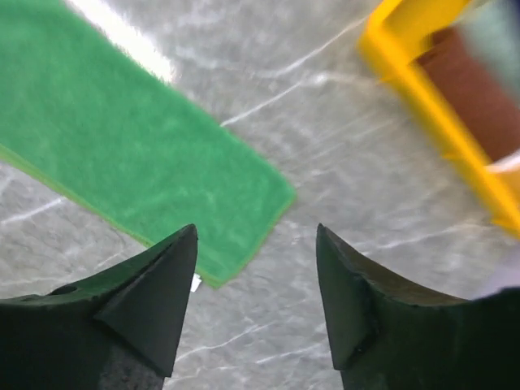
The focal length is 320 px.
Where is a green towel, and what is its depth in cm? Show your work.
Position in the image: (91, 125)
Endpoints: (72, 199), (161, 82)
Apparent span = √((161 − 72)² + (199 − 82)²) = 147 px
Physical span ≈ 14.4 cm
Distance = focal length × physical span / apparent span = 320 × 14.4 / 147 = 31.3 cm
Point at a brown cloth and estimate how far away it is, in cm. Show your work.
Position in the image: (490, 114)
Endpoints: (453, 108), (492, 78)
Apparent span = √((492 − 453)² + (108 − 78)²) = 49 px
Physical span ≈ 5.2 cm
Distance = focal length × physical span / apparent span = 320 × 5.2 / 49 = 34.0 cm
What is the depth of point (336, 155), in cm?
36.8
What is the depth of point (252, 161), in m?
0.347
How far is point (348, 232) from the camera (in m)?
0.387
